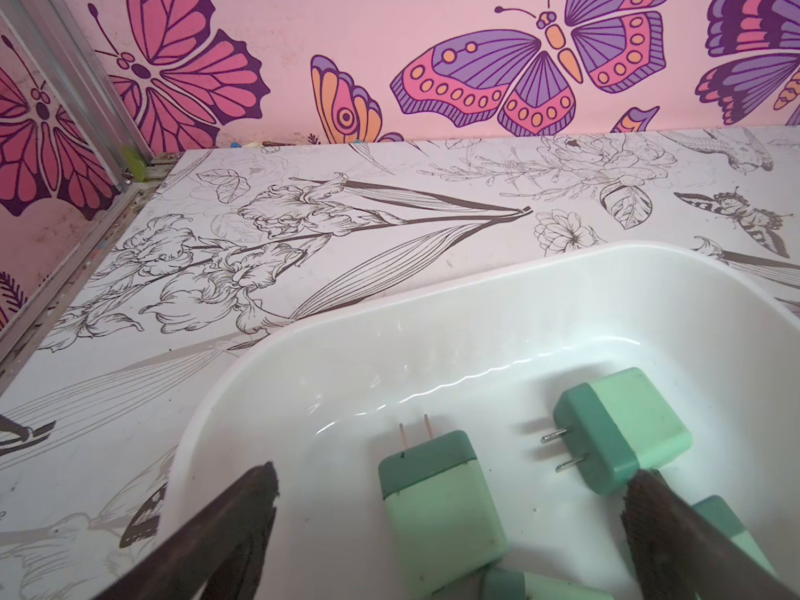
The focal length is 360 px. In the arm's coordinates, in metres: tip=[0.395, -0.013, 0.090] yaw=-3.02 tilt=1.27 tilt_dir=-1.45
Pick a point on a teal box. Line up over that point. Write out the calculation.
Teal box: at (437, 502)
Where the gripper would land: (450, 544)
Offset right in the image ≈ -0.005 m
Offset up in the image ≈ 0.014 m
Image right, in the arm's axes = (cos(yaw), sin(yaw)) = (cos(-3.02), sin(-3.02)) = (-0.993, -0.121)
Image up, in the arm's axes = (-sin(yaw), cos(yaw)) = (0.121, -0.993)
Move = offset right * image right + offset up * image up = -0.005 * (-0.993, -0.121) + 0.014 * (0.121, -0.993) = (0.007, -0.013) m
Target = tip + move = (0.395, -0.013) + (0.007, -0.013) = (0.402, -0.026) m
Length of the move = sqrt(0.007^2 + (-0.013)^2) = 0.015 m
Lined up to begin with (within 0.02 m)? 0.015 < 0.02, so yes
